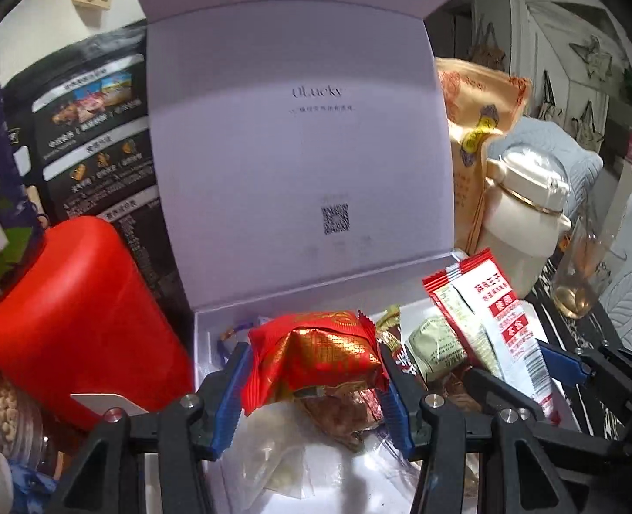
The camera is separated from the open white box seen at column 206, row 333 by 6.6 inches.
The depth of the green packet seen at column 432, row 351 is 6.7 inches.
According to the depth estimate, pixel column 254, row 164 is 6.2 inches from the camera.
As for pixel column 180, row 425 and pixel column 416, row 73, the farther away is pixel column 416, row 73.
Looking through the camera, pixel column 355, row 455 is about 5.5 inches away.
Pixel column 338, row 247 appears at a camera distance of 7.4 inches.
